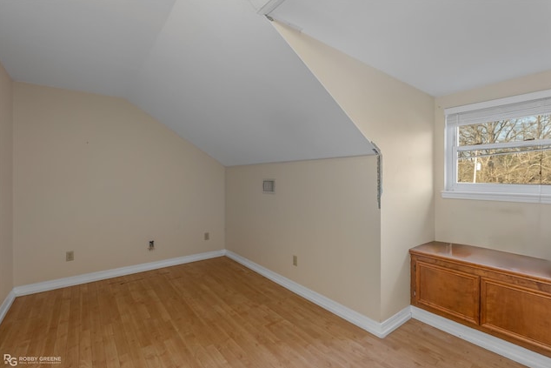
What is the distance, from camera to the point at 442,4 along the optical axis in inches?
52.7

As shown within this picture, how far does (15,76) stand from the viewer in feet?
8.90

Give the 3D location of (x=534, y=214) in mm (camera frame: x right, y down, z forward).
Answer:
(2163, 254, 2110)

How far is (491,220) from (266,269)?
2.50m

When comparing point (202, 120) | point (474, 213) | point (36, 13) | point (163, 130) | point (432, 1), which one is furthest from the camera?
point (163, 130)

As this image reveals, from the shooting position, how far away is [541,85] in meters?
2.07

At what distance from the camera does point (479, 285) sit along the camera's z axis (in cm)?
199

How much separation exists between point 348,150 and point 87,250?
11.2 feet

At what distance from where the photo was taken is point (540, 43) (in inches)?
65.6

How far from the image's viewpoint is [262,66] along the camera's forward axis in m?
1.88

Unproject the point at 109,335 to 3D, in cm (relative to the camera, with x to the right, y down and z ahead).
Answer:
(-141, 128, 215)

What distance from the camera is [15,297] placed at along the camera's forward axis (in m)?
2.80

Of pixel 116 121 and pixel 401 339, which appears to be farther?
pixel 116 121

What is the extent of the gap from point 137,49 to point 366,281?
2.86 m

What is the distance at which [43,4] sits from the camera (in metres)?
1.66

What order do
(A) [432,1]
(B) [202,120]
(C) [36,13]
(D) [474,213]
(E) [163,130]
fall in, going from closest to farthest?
(A) [432,1]
(C) [36,13]
(D) [474,213]
(B) [202,120]
(E) [163,130]

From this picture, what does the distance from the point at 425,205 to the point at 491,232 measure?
22.6 inches

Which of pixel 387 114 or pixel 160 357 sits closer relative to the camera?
pixel 160 357

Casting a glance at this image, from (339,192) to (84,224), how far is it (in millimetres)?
3182

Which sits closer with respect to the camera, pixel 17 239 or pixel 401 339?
pixel 401 339

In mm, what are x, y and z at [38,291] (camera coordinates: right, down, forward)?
(-2746, 1249, 2943)

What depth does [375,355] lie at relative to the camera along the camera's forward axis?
1883 millimetres

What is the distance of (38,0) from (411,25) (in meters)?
2.34
